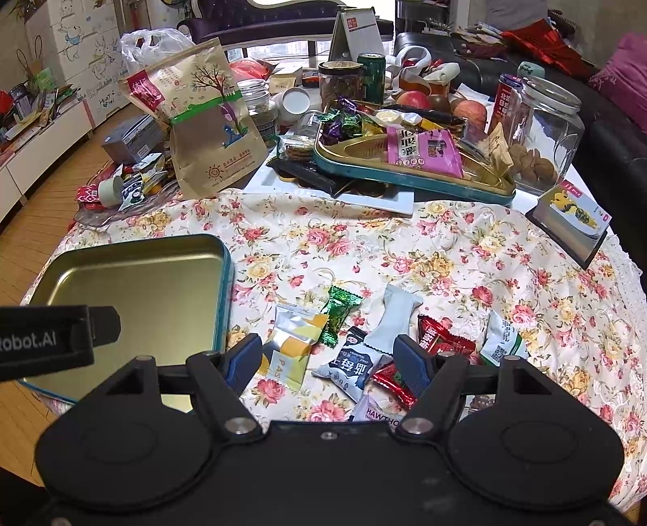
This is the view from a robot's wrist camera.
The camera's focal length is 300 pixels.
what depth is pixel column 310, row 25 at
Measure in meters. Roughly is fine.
1.68
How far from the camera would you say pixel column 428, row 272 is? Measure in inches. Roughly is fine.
13
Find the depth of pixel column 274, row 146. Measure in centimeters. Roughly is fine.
51
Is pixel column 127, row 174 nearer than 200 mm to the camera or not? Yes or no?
no
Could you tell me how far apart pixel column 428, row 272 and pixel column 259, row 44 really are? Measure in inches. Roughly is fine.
90
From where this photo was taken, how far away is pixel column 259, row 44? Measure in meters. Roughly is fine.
1.76
